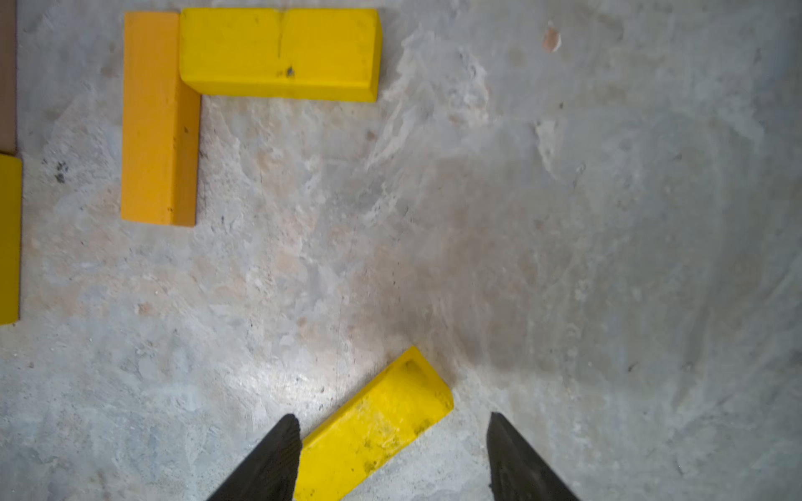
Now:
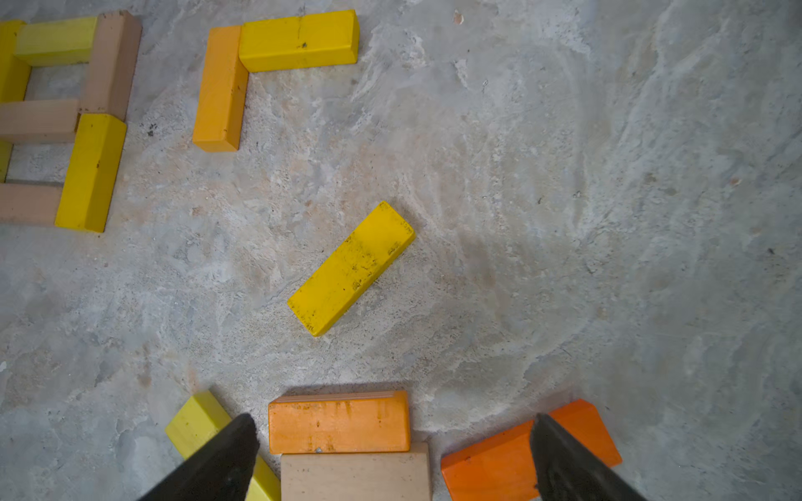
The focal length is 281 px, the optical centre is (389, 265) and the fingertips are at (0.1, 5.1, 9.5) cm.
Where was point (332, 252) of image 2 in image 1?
[336, 409]
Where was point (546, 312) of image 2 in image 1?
out of view
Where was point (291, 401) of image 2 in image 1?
out of view
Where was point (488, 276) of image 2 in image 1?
[543, 456]
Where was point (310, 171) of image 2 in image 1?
[303, 275]
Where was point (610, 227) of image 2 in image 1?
[722, 419]
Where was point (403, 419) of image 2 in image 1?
out of view
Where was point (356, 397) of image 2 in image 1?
out of view
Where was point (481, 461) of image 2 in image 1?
out of view
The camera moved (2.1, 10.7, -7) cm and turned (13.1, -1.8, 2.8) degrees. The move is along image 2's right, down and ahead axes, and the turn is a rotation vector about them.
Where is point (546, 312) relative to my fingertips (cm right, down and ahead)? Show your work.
Same point in image 1: out of view, so can't triangulate
Estimated depth ≈ 17.4 cm
Right of the camera ≈ 9.8 cm
Down from the camera ≈ 2.7 cm
Offset = (right, down, depth) − fingertips = (9.8, 2.7, 17.4) − (0.1, 5.1, 9.5) = (9.7, -2.4, 7.9) cm
Is that point where the fingertips would close? no
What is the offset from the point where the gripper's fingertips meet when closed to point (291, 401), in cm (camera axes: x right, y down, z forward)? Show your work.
Same point in image 1: out of view, so can't triangulate
Estimated depth ≈ 18.0 cm
Right of the camera ≈ -6.2 cm
Down from the camera ≈ 8.1 cm
Offset = (right, down, depth) − fingertips = (-6.2, 8.1, 18.0) − (0.1, 5.1, 9.5) = (-6.3, 3.0, 8.5) cm
Is that point where the fingertips would close? no
